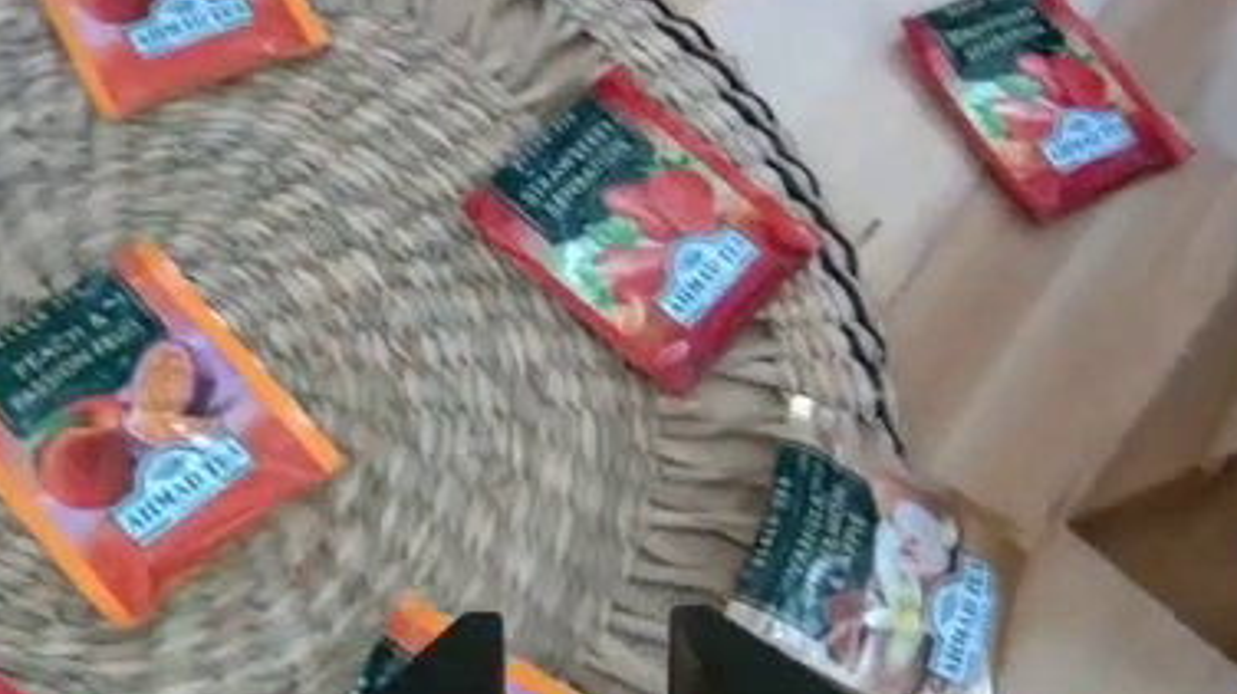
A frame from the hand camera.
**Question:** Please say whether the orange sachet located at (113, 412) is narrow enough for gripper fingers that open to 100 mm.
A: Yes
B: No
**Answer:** A

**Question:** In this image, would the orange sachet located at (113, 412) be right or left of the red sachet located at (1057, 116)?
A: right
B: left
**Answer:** B

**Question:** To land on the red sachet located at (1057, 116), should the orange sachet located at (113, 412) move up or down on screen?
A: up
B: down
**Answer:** A

